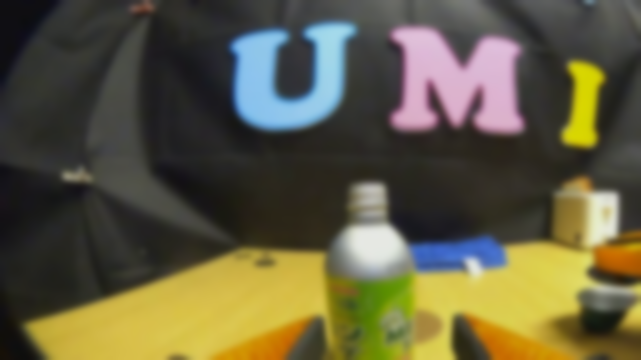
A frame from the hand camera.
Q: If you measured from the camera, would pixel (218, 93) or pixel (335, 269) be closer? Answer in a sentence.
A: Pixel (335, 269) is the nearer one.
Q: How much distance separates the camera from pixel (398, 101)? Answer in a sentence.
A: Pixel (398, 101) sits about 0.566 m away.
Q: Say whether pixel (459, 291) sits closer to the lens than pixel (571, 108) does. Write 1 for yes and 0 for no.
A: 1
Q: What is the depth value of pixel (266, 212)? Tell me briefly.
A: Roughly 0.665 m.
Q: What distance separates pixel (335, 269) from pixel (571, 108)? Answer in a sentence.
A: It's about 0.798 m.
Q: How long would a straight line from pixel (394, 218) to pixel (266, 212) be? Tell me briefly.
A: About 0.308 m.
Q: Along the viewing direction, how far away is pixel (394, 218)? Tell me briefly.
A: Looks like 0.613 m.
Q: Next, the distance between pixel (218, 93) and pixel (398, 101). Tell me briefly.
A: roughly 0.451 m
